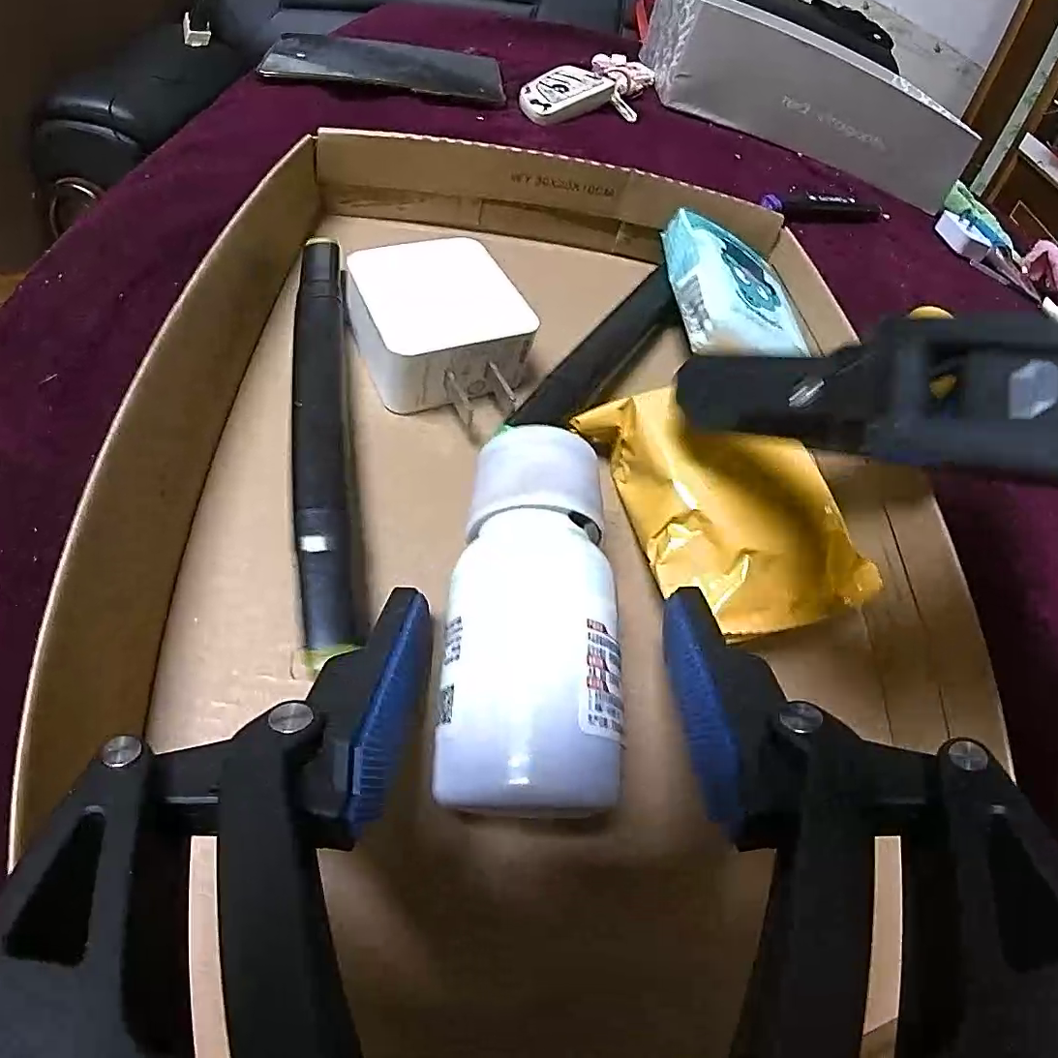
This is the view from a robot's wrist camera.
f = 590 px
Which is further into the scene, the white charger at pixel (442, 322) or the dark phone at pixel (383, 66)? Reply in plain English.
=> Looking at the white charger at pixel (442, 322) and the dark phone at pixel (383, 66), the one further back is the dark phone.
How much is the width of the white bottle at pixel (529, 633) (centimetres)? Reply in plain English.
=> To grasp the white bottle at pixel (529, 633), the gripper must open about 3.2 centimetres.
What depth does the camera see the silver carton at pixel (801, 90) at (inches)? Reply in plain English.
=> From the viewpoint of this photo, the silver carton at pixel (801, 90) is 14.0 inches away.
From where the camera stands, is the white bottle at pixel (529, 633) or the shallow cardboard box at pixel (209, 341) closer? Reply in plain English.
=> In the comparison between the white bottle at pixel (529, 633) and the shallow cardboard box at pixel (209, 341), the closer to the camera is the white bottle.
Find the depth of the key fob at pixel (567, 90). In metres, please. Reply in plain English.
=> The camera sees the key fob at pixel (567, 90) at a depth of 0.322 metres.
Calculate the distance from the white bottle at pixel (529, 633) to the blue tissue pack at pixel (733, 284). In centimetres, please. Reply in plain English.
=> In the real scene, the white bottle at pixel (529, 633) and the blue tissue pack at pixel (733, 284) are separated by 13.4 centimetres, point to point.
